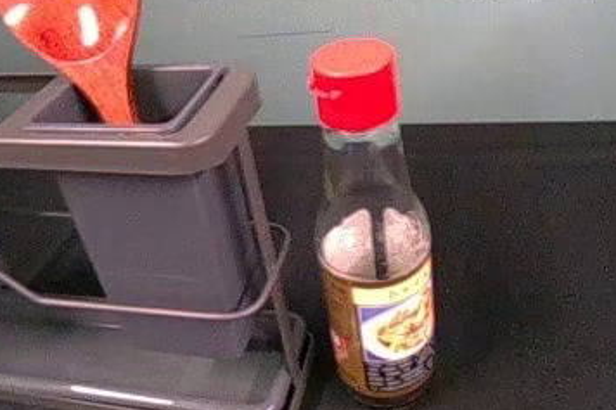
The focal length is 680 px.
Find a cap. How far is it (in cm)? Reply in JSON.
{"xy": [352, 71], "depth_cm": 22.3}
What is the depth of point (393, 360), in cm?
28.7
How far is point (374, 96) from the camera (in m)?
0.226
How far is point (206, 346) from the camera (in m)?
0.295
